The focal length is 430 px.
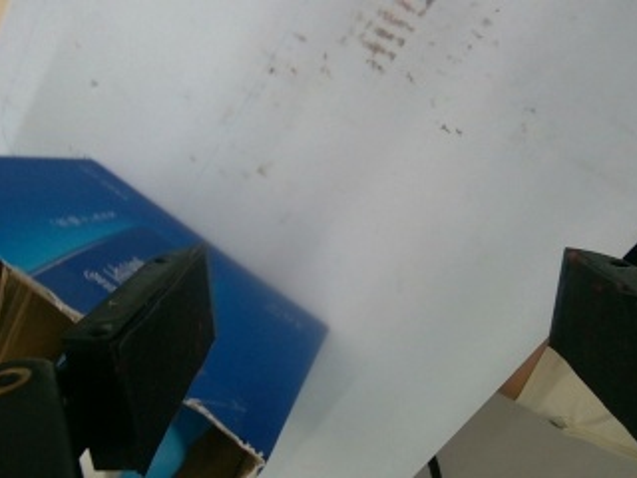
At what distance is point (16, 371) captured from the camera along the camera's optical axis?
6.6 centimetres

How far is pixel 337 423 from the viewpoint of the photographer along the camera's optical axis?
38.0 cm

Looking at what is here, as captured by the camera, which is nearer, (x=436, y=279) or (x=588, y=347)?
(x=588, y=347)

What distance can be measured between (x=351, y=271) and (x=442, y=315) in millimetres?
84

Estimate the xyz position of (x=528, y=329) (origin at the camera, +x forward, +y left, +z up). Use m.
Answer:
(0.343, -0.171, -0.074)

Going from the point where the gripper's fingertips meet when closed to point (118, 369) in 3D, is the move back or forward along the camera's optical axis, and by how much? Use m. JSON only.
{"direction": "back", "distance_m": 0.046}

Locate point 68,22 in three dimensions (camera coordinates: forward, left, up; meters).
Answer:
(0.345, 0.196, 0.170)

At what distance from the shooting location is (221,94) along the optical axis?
1.107 feet

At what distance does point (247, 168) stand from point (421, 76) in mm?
151

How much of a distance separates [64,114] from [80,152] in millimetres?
32

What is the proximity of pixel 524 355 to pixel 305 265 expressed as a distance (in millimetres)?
195

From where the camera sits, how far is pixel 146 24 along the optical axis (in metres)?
0.34

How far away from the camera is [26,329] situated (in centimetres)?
23.9

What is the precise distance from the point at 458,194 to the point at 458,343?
123mm

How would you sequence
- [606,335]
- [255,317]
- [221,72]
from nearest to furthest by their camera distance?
[606,335], [255,317], [221,72]

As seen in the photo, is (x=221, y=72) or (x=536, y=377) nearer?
(x=221, y=72)

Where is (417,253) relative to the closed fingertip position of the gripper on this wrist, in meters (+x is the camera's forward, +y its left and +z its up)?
(0.233, -0.064, -0.005)

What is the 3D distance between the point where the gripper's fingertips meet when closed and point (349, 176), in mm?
233

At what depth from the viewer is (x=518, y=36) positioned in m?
0.31

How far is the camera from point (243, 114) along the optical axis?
13.30 inches

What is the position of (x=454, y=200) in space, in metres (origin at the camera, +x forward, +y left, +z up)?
(0.334, -0.107, 0.030)

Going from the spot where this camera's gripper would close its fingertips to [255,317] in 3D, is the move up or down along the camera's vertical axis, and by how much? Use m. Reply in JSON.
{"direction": "down", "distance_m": 0.049}

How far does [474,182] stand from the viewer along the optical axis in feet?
1.08

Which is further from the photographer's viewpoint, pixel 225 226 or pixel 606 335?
pixel 225 226

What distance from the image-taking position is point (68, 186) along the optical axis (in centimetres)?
30.7

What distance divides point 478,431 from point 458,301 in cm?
72.6

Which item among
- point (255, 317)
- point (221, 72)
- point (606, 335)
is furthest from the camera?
point (221, 72)
